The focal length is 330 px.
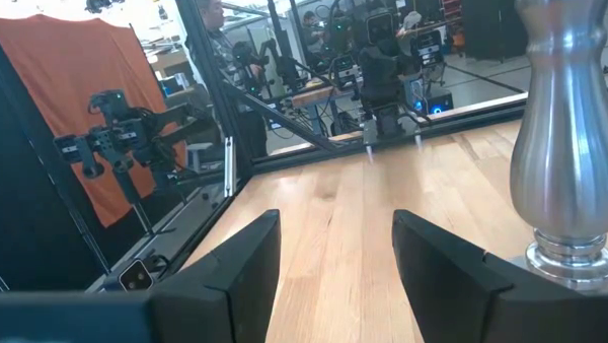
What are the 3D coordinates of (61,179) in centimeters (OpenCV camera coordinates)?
(-167.0, 5.3, 227.7)

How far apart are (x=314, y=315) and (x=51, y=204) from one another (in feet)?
8.24

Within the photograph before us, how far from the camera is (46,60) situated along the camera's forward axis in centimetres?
228.6

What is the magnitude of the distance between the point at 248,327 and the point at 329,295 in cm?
30.8

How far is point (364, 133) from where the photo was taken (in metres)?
0.78

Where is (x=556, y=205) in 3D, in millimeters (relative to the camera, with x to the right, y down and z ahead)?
(136, 18, 173)

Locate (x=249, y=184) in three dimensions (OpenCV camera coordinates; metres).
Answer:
(-0.129, 0.030, 0.791)

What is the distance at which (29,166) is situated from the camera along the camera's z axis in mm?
2110

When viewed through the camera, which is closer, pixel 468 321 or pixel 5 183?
pixel 468 321

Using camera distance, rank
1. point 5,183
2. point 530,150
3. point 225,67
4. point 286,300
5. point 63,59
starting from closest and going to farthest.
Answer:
point 530,150 → point 286,300 → point 225,67 → point 5,183 → point 63,59

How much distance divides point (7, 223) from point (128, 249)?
2.961 ft

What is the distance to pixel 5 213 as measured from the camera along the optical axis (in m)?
1.93

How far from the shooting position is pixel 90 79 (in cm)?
257.6

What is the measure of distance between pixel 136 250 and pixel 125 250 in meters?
0.08

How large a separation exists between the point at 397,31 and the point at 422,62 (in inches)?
2.80

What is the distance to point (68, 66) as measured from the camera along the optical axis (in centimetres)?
242.3

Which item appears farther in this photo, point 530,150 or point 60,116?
point 60,116

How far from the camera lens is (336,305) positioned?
1.118 ft

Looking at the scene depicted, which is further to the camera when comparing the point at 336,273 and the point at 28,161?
the point at 28,161

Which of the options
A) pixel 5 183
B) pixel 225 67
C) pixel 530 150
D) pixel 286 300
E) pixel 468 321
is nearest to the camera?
pixel 468 321

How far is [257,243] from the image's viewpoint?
3.13 inches

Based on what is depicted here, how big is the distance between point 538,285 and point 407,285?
39mm

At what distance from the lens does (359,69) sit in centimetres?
58.7
